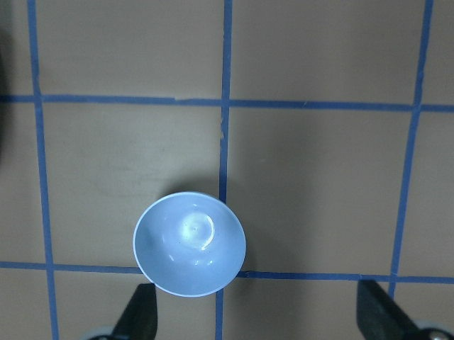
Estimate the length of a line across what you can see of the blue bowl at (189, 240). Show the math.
Real span: about 13.5 cm
Edge pixels: (150, 205), (227, 282)
Span in pixels = sqrt((227 - 150)^2 + (282 - 205)^2) = 109 px
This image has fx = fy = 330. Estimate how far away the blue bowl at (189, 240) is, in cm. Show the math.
Depth = focal length * real span / span in pixels = 330 * 13.5 / 109 = 40.9 cm
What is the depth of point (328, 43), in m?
0.401
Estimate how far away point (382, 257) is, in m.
0.453
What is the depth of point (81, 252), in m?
0.461
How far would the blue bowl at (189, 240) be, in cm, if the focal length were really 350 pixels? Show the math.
Depth = focal length * real span / span in pixels = 350 * 13.5 / 109 = 43.3 cm
